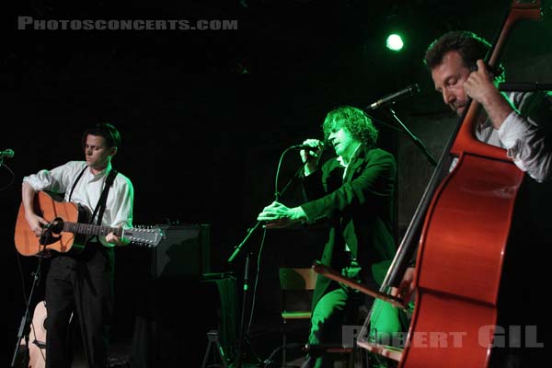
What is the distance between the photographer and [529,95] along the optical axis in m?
1.80

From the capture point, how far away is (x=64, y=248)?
3.90 meters

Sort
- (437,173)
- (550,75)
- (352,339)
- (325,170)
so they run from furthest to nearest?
(550,75) > (325,170) > (352,339) > (437,173)

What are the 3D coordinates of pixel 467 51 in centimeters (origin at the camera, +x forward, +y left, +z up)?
(200, -79, 54)

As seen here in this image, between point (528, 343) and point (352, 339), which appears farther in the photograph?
point (352, 339)

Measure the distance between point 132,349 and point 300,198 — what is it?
3.17 metres

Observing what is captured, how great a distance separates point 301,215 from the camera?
2.99 metres

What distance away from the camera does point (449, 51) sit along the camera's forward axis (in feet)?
6.65

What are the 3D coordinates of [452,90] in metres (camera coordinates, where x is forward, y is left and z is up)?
(2.01, -0.73, 0.39)

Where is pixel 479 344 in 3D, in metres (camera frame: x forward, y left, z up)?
(1.50, -0.63, -0.50)

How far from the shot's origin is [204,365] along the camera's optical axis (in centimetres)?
423

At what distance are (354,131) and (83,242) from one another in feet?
7.63

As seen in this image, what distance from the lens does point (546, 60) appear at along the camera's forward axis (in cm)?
459

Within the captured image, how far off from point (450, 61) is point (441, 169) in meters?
0.49

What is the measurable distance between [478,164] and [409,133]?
4.62ft

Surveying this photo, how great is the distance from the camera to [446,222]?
1.61 meters

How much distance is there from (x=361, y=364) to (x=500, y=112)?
83.7 inches

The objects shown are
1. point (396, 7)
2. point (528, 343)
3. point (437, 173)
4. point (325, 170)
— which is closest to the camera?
point (528, 343)

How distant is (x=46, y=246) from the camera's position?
402 cm

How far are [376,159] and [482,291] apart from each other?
6.08 ft

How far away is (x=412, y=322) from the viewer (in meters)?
1.61

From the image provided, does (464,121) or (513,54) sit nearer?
(464,121)

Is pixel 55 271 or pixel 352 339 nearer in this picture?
pixel 352 339
